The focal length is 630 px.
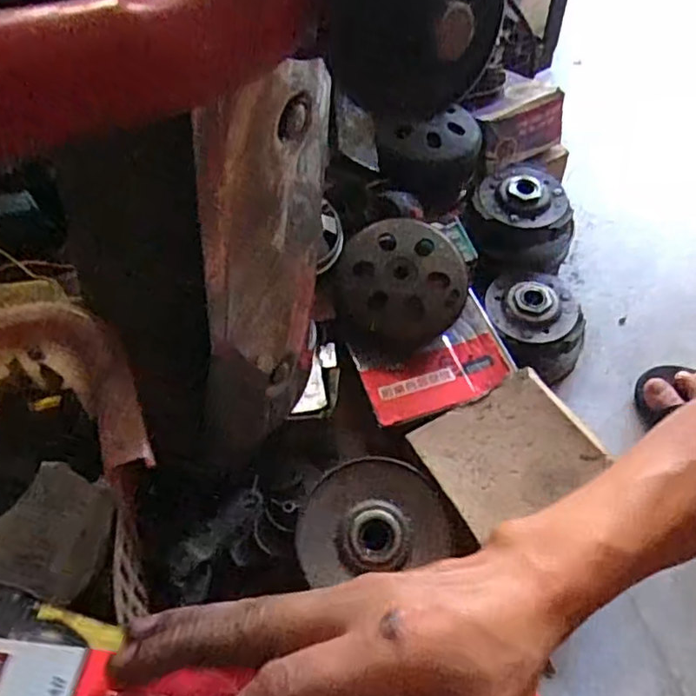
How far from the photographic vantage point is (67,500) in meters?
0.353

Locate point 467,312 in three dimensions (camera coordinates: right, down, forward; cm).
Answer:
(12.8, -3.8, 66.4)

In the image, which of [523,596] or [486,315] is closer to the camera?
[523,596]

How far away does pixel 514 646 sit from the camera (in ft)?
0.861

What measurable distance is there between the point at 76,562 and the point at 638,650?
0.480 meters

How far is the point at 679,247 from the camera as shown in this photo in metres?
0.847

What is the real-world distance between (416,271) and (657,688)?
1.442 feet

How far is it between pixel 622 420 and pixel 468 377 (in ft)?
0.638

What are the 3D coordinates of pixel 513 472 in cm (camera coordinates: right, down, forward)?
(15.0, 11.2, 56.1)

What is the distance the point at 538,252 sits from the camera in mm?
746

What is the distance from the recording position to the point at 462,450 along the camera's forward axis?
57.6 centimetres

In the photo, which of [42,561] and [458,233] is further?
[458,233]

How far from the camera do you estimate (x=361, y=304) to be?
0.625 meters

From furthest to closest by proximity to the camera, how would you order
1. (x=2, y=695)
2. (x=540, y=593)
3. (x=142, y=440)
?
(x=142, y=440) → (x=540, y=593) → (x=2, y=695)

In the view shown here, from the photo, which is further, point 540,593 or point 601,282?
point 601,282

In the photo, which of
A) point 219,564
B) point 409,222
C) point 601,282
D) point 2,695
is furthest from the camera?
point 601,282

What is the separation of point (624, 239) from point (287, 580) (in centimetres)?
63.3

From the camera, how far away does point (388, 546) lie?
21.31 inches

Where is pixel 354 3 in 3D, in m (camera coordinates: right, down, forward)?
(0.007, -0.294, 0.546)

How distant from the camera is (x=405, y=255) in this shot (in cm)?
63.1

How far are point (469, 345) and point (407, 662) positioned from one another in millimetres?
434

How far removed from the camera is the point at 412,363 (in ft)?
2.094
